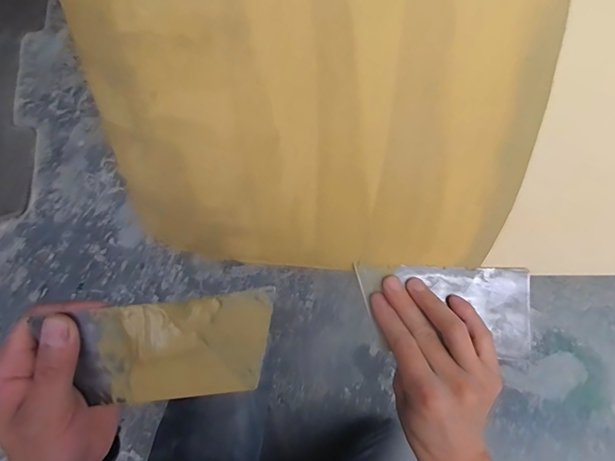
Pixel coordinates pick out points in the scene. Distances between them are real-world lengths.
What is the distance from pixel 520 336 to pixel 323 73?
265 mm

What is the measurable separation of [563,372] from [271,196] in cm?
98.4

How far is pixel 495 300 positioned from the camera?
1.091 ft

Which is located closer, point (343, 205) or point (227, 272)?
point (343, 205)

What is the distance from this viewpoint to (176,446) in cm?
58.1

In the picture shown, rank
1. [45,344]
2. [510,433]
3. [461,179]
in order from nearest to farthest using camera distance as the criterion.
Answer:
1. [45,344]
2. [461,179]
3. [510,433]

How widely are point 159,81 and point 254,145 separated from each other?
7.0 centimetres

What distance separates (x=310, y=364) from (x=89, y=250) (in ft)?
2.264

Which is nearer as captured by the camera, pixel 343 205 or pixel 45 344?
pixel 45 344

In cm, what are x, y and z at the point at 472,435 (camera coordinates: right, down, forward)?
(13.0, 16.1, 30.8)

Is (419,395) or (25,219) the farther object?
(25,219)

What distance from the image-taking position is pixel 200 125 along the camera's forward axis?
0.253 metres

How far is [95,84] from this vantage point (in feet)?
0.942

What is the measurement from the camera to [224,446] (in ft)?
1.915

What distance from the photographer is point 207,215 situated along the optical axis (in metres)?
0.314

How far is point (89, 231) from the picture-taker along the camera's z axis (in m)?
1.118

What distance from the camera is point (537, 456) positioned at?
2.849 ft

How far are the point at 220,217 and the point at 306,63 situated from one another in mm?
140

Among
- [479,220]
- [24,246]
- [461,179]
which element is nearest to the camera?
[461,179]

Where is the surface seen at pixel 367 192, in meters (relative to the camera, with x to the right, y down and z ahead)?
(0.042, -0.027, 0.274)

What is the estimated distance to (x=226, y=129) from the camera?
0.249 metres

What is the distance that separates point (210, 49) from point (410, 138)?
0.429 ft

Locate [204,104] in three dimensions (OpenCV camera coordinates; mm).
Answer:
(-64, -79, 244)
